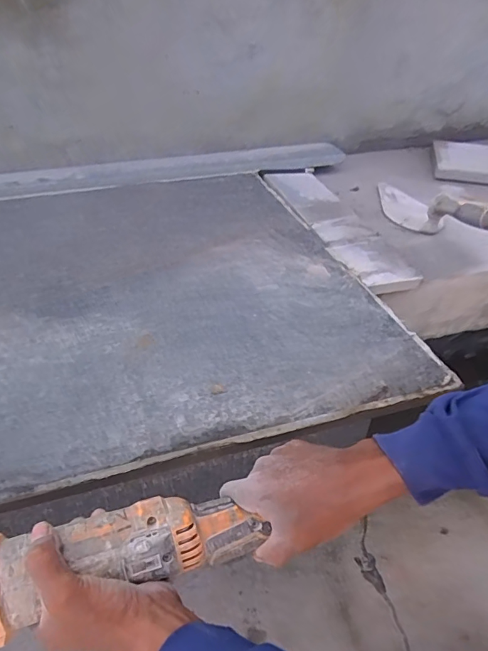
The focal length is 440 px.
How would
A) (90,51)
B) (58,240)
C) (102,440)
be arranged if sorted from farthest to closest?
(90,51) → (58,240) → (102,440)

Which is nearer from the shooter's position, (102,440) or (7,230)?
(102,440)

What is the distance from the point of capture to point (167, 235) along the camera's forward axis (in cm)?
69.5

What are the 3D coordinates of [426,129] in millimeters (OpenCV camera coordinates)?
(406, -432, 1126)

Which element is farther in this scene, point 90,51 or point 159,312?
point 90,51

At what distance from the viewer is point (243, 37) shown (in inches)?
34.33

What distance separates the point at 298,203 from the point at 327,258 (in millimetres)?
193

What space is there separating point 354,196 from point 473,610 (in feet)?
3.28

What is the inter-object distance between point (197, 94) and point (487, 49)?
2.109 ft

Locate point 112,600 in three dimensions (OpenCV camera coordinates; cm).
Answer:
(-9.0, 18.9, 26.7)

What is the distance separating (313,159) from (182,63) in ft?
1.02

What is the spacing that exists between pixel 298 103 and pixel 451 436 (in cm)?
83.3

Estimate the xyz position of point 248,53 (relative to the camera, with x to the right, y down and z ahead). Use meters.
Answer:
(0.000, -0.489, 0.889)

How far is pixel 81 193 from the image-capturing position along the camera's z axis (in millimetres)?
784

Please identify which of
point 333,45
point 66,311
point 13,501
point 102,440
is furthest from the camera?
point 333,45

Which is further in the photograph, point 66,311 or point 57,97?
point 57,97

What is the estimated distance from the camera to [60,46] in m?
0.76

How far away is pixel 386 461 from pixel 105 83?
31.39 inches

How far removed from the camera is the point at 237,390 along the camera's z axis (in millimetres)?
457

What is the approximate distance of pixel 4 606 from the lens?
0.872 ft

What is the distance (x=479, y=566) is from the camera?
1128 mm

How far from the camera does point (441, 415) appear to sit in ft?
1.13

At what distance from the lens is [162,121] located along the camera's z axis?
0.88m
